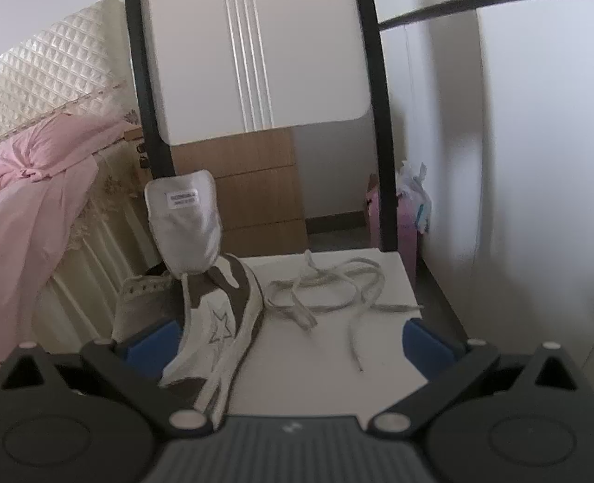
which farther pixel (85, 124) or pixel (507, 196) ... pixel (85, 124)
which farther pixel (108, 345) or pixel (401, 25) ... pixel (401, 25)
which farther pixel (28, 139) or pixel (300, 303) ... pixel (28, 139)
